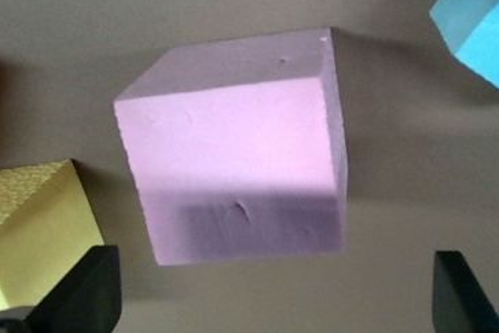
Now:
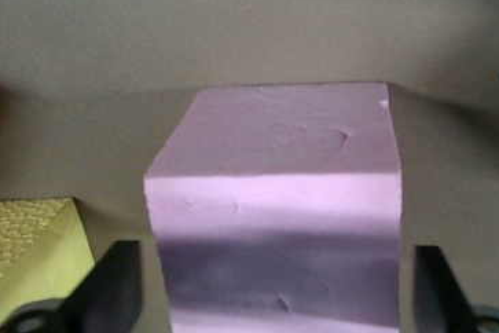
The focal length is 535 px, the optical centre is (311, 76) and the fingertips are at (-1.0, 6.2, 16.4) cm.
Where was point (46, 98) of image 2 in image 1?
[42, 69]
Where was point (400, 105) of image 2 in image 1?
[345, 47]
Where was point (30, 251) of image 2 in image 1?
[34, 198]
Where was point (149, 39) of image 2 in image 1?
[125, 7]
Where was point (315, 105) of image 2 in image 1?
[265, 46]
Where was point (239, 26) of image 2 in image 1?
out of view
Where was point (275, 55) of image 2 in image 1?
[233, 12]
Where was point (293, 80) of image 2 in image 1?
[250, 32]
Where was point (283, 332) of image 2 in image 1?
[245, 234]
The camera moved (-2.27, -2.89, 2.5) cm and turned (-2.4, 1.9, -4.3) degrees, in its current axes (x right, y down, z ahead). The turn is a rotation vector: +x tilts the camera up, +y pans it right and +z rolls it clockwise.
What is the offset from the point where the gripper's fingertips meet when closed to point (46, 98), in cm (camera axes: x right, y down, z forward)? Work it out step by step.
Match in image 1: (42, 69)
Lens distortion: small
With the camera's turn undone = (42, 69) rotated by (2.4, -1.9, 4.3) degrees = (21, 25)
Shift in y = 25 - 98 = -73 px
Pixels from centre = 25 - 76 = -51 px
Depth = (focal length × move down - pixels from centre × move ahead) / shift = (535 × (-2.89) - (-51) × 2.5) / (-73) = (-1546.15 - (-127.5)) / (-73) = -1418.65 / (-73) = 19.4 cm
Right of the camera = (x - centre x) × depth / focal length = (46 - 311) × 19.4 / 535 = -9.6 cm
Down from the camera = (y - centre y) × depth / focal length = (98 - 76) × 19.4 / 535 = 0.8 cm
Offset = (right, down, depth) - fingertips = (-9.6, 0.8, 19.4) - (-1.0, 6.2, 16.4) = (-8.6, -5.4, 3.0) cm
Would closing now pinch that exact spot? no
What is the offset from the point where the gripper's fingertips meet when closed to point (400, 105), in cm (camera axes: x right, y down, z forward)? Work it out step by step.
Match in image 1: (345, 47)
Lens distortion: small
With the camera's turn undone = (345, 47) rotated by (2.4, -1.9, 4.3) degrees = (330, 27)
Shift in y = 27 - 105 = -78 px
Pixels from centre = 27 - 76 = -49 px
Depth = (focal length × move down - pixels from centre × move ahead) / shift = (535 × (-2.89) - (-49) × 2.5) / (-78) = (-1546.15 - (-122.5)) / (-78) = -1423.65 / (-78) = 18.3 cm
Right of the camera = (x - centre x) × depth / focal length = (400 - 311) × 18.3 / 535 = 3.0 cm
Down from the camera = (y - centre y) × depth / focal length = (105 - 76) × 18.3 / 535 = 1.0 cm
Offset = (right, down, depth) - fingertips = (3.0, 1.0, 18.3) - (-1.0, 6.2, 16.4) = (4.0, -5.2, 1.9) cm
Would closing now pinch that exact spot? no
